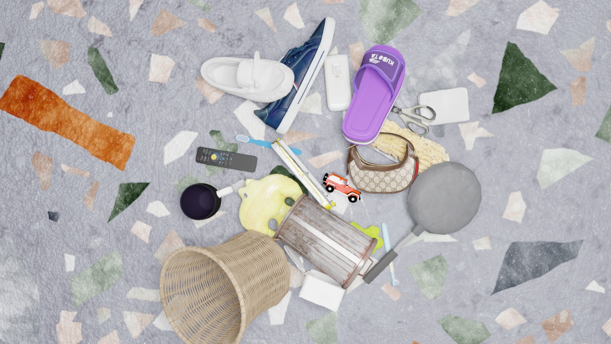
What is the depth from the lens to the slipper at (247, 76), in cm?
100.1
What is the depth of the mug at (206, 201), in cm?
103.2
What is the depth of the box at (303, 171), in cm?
103.6
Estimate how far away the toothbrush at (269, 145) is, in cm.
107.1
